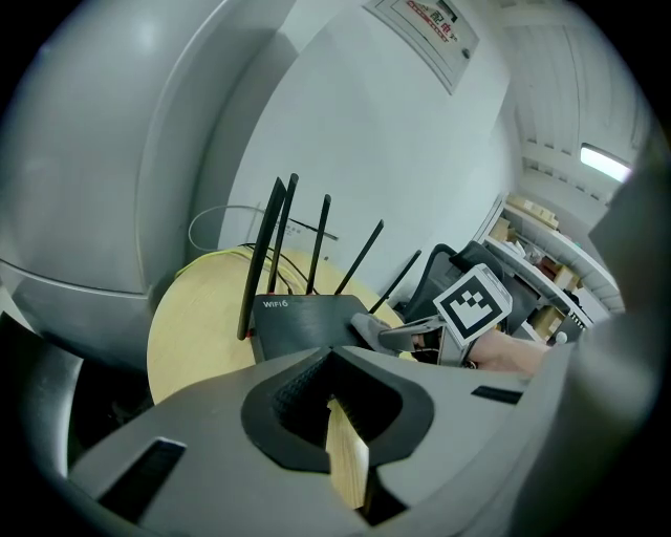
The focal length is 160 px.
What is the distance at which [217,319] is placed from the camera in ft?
0.672

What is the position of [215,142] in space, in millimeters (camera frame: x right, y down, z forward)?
(-439, -462, 413)

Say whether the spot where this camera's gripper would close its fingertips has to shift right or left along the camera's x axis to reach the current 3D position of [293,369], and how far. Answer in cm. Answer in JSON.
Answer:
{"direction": "left", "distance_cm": 2.9}

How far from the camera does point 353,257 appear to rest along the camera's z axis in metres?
0.705

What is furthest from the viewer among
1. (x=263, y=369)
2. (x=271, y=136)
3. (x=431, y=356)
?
(x=271, y=136)

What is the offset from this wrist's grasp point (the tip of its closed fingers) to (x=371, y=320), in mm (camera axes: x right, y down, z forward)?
(63, 48, 171)

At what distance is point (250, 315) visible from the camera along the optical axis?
6.91 inches

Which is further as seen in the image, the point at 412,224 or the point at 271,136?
the point at 412,224

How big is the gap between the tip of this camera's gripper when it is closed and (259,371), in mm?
62

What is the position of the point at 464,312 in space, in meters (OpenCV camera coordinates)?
(0.143, 0.050, 0.139)

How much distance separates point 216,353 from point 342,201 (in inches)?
21.29

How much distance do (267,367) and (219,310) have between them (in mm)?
206

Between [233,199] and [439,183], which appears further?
[439,183]

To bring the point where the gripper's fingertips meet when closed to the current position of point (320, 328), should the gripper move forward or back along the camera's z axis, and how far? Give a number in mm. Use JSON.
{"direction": "forward", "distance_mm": 134}

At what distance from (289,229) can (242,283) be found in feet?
0.916

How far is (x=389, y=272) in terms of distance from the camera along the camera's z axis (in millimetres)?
853

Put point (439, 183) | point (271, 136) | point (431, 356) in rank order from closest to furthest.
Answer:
point (431, 356), point (271, 136), point (439, 183)

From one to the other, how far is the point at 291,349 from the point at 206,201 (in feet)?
2.094

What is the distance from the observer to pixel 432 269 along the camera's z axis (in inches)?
31.15

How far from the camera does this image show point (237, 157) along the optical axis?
36.7 centimetres

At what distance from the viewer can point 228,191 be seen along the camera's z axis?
40.5 cm

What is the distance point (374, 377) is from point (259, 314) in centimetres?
19.1

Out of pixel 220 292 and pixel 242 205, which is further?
pixel 242 205

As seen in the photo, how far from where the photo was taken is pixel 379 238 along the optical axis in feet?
2.260

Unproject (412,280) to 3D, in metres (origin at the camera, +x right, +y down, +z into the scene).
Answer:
(0.530, 0.098, 0.994)

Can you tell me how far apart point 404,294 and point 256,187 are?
1073mm

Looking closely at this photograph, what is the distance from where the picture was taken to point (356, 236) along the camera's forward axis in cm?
64.5
